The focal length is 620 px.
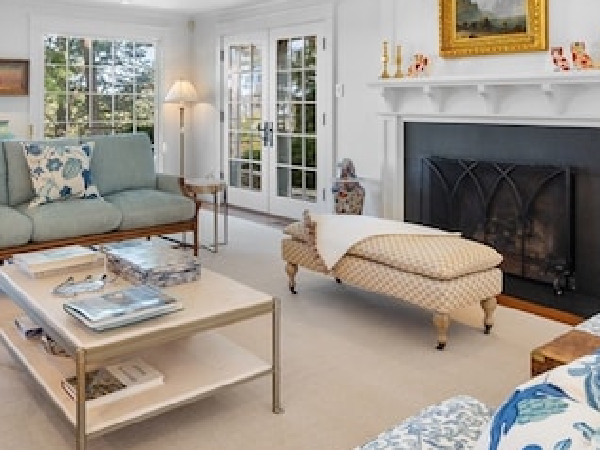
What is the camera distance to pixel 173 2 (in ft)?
21.0

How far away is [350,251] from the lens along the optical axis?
11.4ft

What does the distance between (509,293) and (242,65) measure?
409 cm

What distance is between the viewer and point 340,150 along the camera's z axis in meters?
5.82

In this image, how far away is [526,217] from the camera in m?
4.19

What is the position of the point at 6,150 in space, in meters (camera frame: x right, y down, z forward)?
(-2.10, -0.54, 4.35)

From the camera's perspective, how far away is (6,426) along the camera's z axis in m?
2.35

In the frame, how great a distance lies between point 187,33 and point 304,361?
219 inches

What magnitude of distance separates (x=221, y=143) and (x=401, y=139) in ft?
9.47

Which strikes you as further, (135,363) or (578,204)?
(578,204)

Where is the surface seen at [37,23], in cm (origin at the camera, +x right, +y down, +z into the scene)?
(-275, -211, 626)

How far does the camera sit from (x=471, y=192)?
179 inches

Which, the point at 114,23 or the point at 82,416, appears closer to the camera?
the point at 82,416

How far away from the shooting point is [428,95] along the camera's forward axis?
15.6 ft

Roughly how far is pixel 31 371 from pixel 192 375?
0.60m

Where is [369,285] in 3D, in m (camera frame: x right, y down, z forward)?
(0.37, 0.32, 3.39)

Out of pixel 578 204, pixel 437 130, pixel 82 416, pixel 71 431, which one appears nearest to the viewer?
pixel 82 416

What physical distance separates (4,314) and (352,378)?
1.94 metres

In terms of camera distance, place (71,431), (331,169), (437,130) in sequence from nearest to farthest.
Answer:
(71,431) → (437,130) → (331,169)

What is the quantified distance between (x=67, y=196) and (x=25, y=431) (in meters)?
2.35

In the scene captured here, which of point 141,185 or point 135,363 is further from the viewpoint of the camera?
point 141,185

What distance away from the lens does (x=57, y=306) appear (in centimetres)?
231

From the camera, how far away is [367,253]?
3.41 metres
